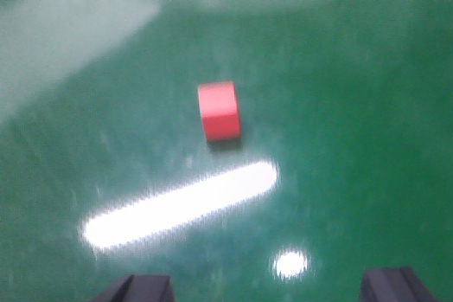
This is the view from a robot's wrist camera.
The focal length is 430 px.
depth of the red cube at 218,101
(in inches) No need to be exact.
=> 16 inches
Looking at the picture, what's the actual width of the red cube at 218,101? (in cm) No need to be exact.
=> 3 centimeters
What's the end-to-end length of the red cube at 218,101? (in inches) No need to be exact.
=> 2 inches
